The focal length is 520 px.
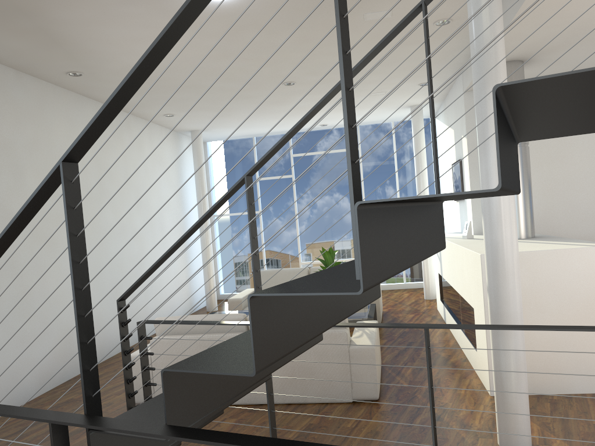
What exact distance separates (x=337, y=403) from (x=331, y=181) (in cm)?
481

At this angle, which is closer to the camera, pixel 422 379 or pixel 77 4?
pixel 77 4

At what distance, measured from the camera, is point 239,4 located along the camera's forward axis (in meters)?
2.99

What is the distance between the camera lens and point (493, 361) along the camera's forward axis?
7.88ft

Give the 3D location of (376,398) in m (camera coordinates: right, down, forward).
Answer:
(0.48, 0.97, 3.09)

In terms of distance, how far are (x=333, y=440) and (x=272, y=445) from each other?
5.77 feet

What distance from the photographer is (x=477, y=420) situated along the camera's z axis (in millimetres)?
2716

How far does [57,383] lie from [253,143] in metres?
4.68

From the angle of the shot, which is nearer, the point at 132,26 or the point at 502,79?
the point at 502,79

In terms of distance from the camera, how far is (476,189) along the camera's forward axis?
4885 millimetres

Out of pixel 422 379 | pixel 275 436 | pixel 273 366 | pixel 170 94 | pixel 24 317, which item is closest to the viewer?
pixel 273 366

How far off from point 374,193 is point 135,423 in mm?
6569

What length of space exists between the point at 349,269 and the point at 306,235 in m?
6.31

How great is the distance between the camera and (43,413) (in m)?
1.29

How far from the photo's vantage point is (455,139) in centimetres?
557

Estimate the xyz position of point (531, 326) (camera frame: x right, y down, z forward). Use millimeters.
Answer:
(802, 307, 1765)

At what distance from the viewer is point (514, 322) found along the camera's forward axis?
2.33m

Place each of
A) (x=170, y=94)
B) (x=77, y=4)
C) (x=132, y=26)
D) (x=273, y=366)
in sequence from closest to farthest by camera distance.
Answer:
(x=273, y=366) < (x=77, y=4) < (x=132, y=26) < (x=170, y=94)

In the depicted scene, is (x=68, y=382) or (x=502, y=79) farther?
(x=68, y=382)

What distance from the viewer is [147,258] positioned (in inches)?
224

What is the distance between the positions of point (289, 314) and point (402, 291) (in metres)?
6.18

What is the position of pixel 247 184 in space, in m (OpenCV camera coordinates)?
(-0.20, -0.20, 2.04)

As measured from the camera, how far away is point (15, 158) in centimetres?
372
